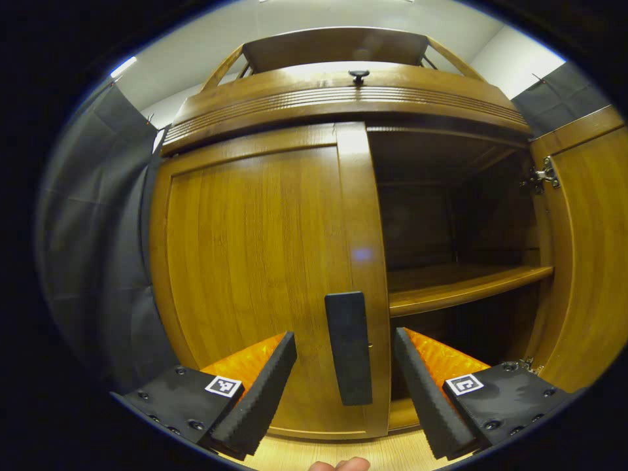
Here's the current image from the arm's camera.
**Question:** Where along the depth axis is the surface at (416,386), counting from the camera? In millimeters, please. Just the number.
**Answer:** 70

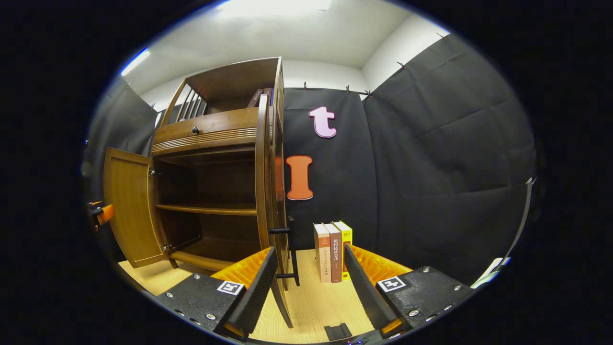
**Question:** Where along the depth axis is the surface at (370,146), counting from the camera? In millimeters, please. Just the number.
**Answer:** 1068

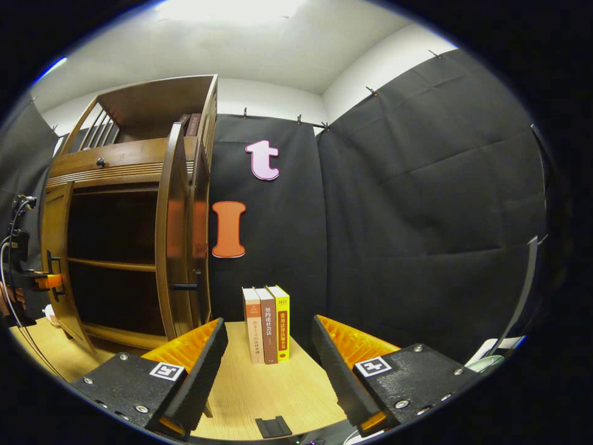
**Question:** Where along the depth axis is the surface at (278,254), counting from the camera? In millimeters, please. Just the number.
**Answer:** 1028

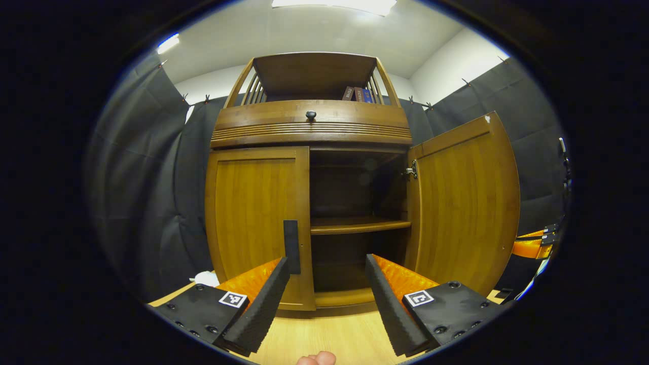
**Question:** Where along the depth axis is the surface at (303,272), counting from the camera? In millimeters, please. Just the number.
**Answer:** 359

